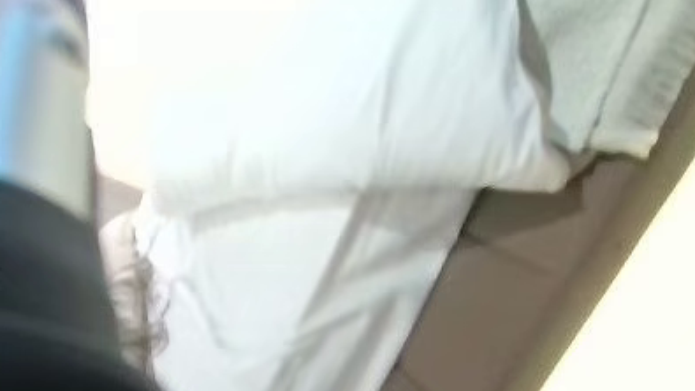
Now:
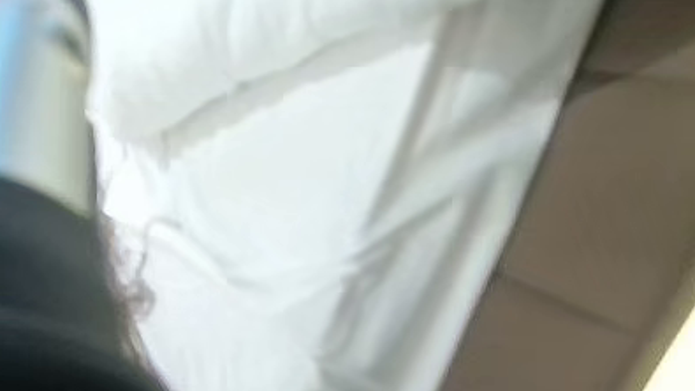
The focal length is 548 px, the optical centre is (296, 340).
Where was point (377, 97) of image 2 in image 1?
[318, 234]
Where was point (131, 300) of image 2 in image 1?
[152, 338]
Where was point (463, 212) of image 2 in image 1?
[373, 320]
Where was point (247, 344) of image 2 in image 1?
[216, 390]
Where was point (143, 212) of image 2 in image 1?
[173, 269]
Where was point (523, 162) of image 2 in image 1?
[420, 291]
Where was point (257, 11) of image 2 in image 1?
[246, 165]
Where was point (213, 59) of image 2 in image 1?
[220, 184]
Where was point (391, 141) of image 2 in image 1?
[322, 266]
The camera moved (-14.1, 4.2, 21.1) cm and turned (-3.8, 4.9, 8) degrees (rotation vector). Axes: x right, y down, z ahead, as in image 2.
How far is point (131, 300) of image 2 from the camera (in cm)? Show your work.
Match in image 1: (152, 338)
Lens distortion: small
Without the rotation = (152, 338) rotated by (3.8, -4.9, -8) degrees = (99, 325)
Parallax in x = 99 − 131 = -32 px
Pixels from centre = 99 − 296 = -197 px
Depth = (focal length × move right − pixels from centre × move ahead) / parallax = (548 × (-14.1) − (-197) × 21.1) / (-32) = (-7726.8 − (-4156.7)) / (-32) = -3570.1 / (-32) = 111.6 cm
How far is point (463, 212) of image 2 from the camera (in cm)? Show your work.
Match in image 1: (373, 320)
Lens distortion: small
Without the rotation = (373, 320) rotated by (3.8, -4.9, -8) degrees = (320, 277)
Parallax in x = 320 − 463 = -143 px
Pixels from centre = 320 − 296 = 24 px
Depth = (focal length × move right − pixels from centre × move ahead) / parallax = (548 × (-14.1) − 24 × 21.1) / (-143) = (-7726.8 − 506.4) / (-143) = -8233.2 / (-143) = 57.6 cm
